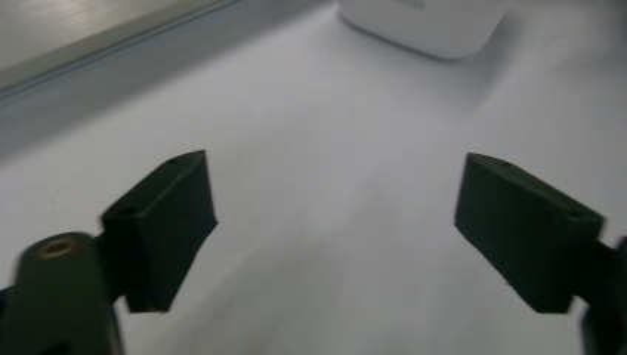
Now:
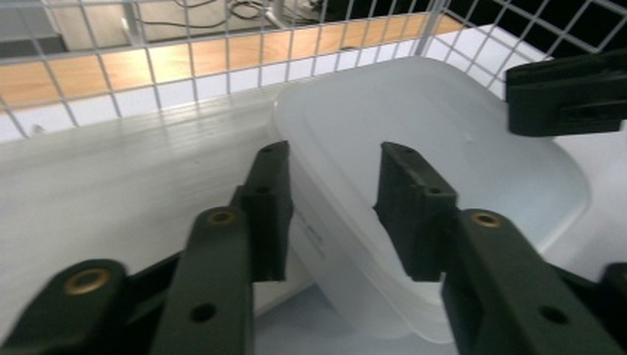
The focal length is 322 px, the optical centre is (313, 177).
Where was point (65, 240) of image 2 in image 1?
out of view
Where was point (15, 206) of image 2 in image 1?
out of view
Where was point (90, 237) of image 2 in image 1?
out of view
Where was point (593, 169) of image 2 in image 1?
out of view
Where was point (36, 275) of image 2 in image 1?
out of view
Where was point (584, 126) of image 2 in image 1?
moved
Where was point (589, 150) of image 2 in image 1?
out of view
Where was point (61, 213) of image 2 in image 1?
out of view
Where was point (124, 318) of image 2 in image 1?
on the gripper
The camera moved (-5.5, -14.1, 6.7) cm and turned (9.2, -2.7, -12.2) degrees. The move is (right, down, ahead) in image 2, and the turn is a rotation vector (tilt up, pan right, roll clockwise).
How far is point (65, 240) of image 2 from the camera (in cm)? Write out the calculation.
In image 1: out of view, so can't triangulate
Depth ~ 15.1 cm
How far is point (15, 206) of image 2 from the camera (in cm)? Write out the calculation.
In image 1: out of view, so can't triangulate
Depth ~ 15.9 cm
